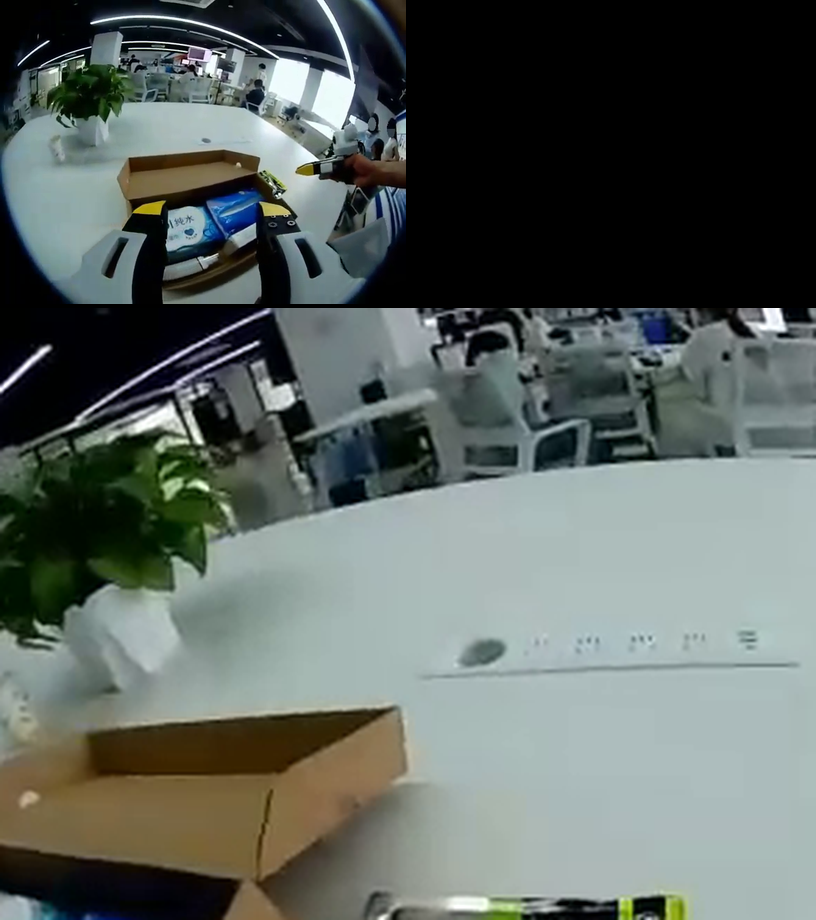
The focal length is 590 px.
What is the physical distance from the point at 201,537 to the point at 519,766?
0.52 metres

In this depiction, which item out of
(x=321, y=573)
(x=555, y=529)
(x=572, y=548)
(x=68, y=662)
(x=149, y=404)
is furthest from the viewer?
(x=149, y=404)

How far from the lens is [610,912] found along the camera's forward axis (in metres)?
0.23

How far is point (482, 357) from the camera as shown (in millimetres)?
2608

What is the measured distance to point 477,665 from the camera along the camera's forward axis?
0.46 m

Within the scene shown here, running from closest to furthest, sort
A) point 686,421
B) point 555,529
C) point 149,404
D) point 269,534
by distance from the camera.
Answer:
point 555,529, point 269,534, point 686,421, point 149,404

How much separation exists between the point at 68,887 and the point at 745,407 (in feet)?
8.55

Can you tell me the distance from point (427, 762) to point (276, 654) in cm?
27.9

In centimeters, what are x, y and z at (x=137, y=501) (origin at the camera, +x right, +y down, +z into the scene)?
(-30.2, -14.1, 61.4)

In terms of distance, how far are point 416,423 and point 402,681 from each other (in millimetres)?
4045

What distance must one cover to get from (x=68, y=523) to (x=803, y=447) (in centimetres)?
257.1

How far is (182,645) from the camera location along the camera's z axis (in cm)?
72.6

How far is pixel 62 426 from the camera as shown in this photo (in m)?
5.59

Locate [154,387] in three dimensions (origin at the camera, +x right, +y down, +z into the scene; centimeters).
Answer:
(-266.5, -259.1, 563.3)

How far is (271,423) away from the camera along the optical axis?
545.9 cm

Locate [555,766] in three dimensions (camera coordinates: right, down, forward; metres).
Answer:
(0.088, 0.088, 0.333)

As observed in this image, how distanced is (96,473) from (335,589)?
322mm

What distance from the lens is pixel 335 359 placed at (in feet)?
16.45

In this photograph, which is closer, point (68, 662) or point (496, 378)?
point (68, 662)

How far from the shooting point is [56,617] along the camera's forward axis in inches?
20.00

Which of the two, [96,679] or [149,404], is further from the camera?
[149,404]

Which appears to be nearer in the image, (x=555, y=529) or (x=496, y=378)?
(x=555, y=529)

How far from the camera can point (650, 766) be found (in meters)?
0.31
